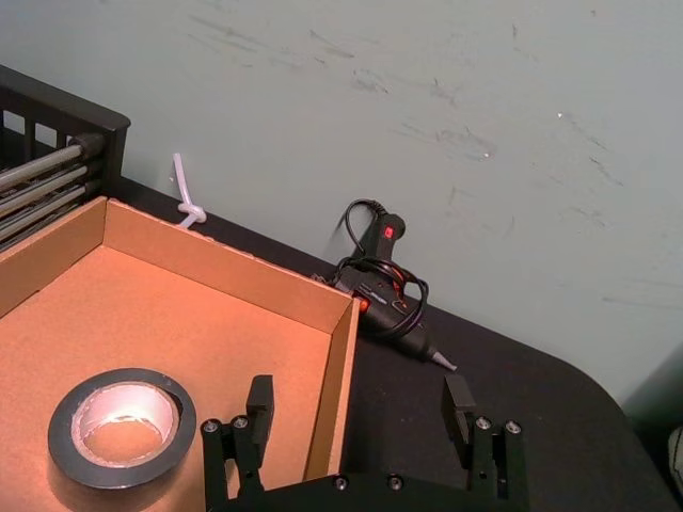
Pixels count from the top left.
> Nearer to camera: the black glue gun seen at column 384, row 287, or point column 479, row 468? Reply in plain English.
Out of the black glue gun seen at column 384, row 287 and point column 479, row 468, closest to the camera is point column 479, row 468.
> Tell me the distance from the camera to the brown box seen at column 213, row 320. Reply in plain English.
The z-distance from the camera to the brown box seen at column 213, row 320 is 11.6 inches.
> distance camera the silver tape seen at column 117, row 480
Reply in plain English.
Seen from the camera, the silver tape seen at column 117, row 480 lies at a depth of 6.7 inches.
> Depth reading at point column 25, row 287? Reply in plain English.
The estimated depth of point column 25, row 287 from the camera is 9.5 inches.
